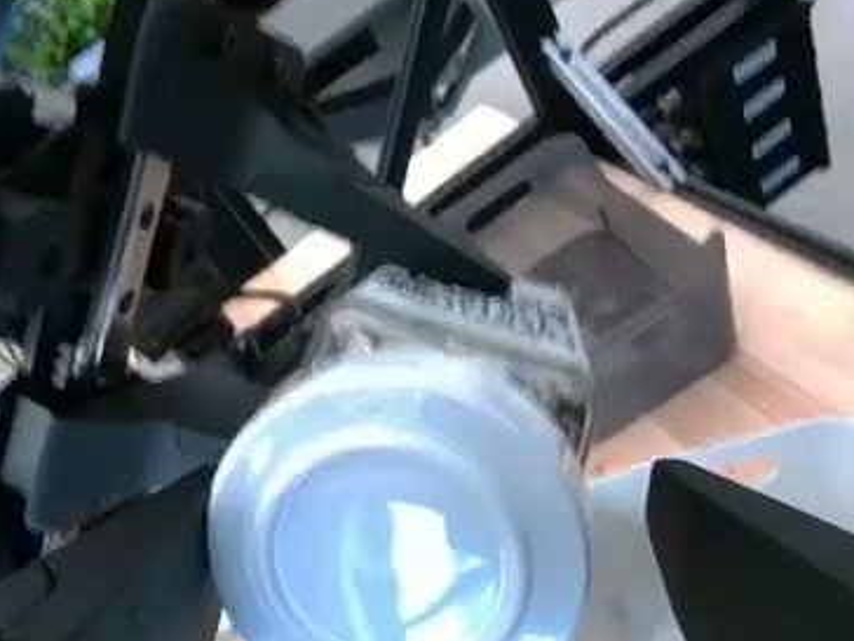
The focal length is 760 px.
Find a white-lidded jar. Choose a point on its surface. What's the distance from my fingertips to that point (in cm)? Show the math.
Where the fingertips would meet: pixel (445, 492), depth ≈ 11.0 cm
White-lidded jar: pixel (397, 531), depth ≈ 8.4 cm
Ahead = object depth - fingertip depth = 8.4 - 11.0 = -2.6 cm
Right of the fingertips ≈ -0.8 cm
Down from the fingertips ≈ 0.0 cm
Distance = √(ahead² + right² + down²) = √((-2.6)² + (-0.8)² + 0.0²) = 2.7 cm
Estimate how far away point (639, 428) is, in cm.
44.6
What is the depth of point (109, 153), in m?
0.154
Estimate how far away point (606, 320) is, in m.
0.511
